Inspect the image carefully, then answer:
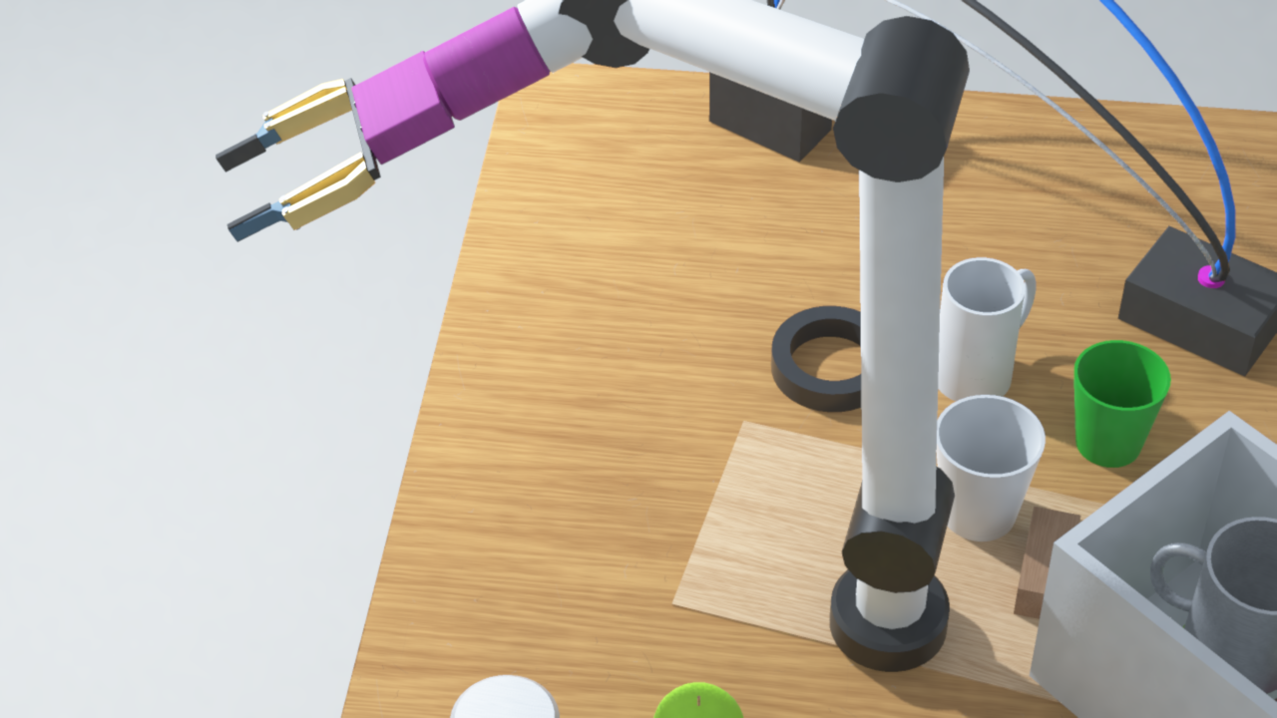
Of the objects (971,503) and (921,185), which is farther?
(971,503)

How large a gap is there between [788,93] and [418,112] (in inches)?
11.75

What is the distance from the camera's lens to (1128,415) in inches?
75.30

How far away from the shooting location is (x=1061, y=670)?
70.41 inches

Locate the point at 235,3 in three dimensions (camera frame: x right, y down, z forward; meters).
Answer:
(-0.676, -0.597, 3.855)

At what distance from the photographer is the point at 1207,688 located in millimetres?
1643

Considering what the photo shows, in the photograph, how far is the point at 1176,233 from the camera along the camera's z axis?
2098mm

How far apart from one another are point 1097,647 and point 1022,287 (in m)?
0.368

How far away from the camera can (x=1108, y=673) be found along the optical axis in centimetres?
173.6

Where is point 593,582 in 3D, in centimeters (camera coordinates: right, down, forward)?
(-3.8, 18.6, 190.3)

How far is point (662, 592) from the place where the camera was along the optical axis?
1895 mm

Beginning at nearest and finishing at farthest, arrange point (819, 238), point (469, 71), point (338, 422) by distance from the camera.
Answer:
point (469, 71) < point (819, 238) < point (338, 422)

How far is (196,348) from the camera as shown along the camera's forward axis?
10.863ft

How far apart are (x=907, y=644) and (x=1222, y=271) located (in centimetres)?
45.7

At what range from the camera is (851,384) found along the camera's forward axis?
2.018 m

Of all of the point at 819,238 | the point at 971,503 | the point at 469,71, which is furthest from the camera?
the point at 819,238

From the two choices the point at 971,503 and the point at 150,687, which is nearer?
the point at 971,503

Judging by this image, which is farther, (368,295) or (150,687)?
(368,295)

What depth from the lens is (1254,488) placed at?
179.6cm

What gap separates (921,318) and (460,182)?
2.039m

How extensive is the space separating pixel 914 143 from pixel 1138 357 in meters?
0.599

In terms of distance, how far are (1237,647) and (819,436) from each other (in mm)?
458

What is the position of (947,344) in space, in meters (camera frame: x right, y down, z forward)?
(0.268, -0.013, 1.997)
